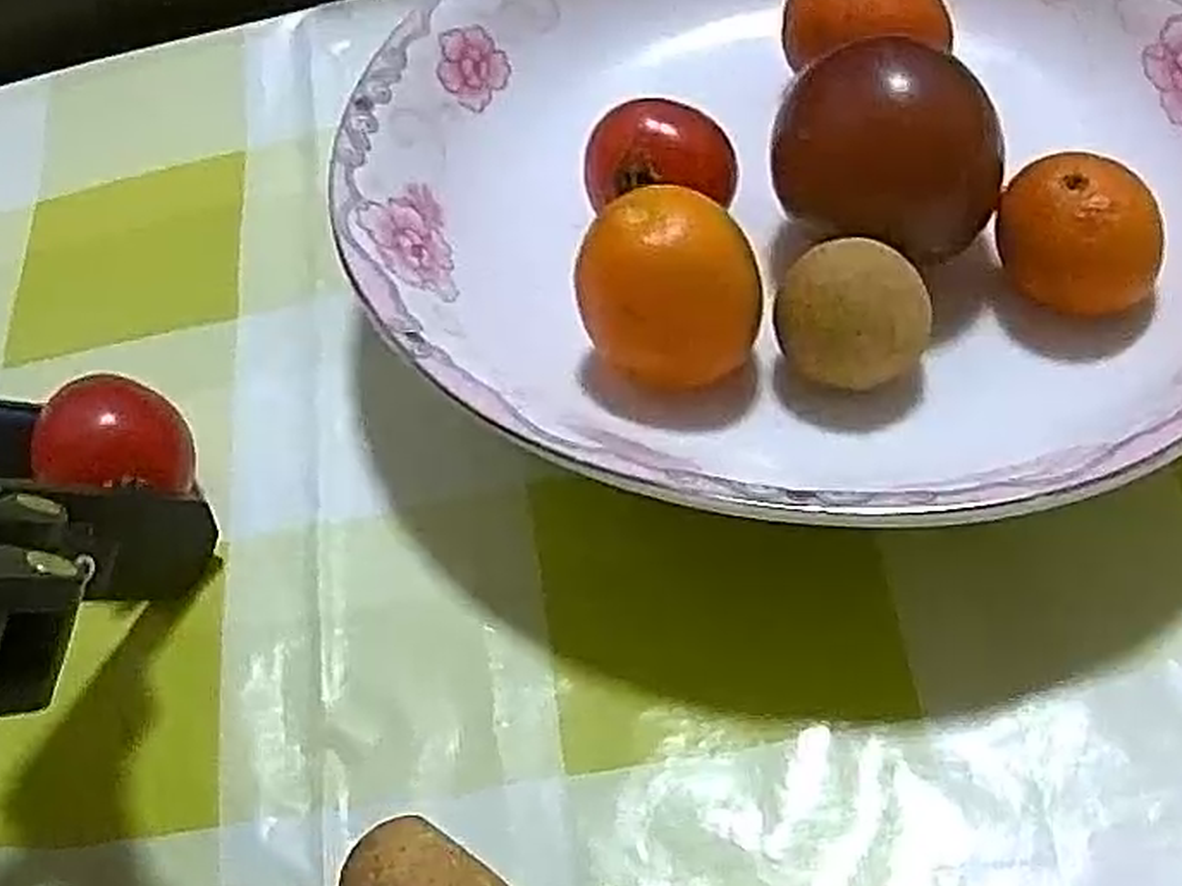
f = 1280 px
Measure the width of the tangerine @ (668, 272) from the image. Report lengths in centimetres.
3.0
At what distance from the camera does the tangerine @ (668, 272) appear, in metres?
0.195
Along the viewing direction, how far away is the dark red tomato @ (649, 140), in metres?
0.213
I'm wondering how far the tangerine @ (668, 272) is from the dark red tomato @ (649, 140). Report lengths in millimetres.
35
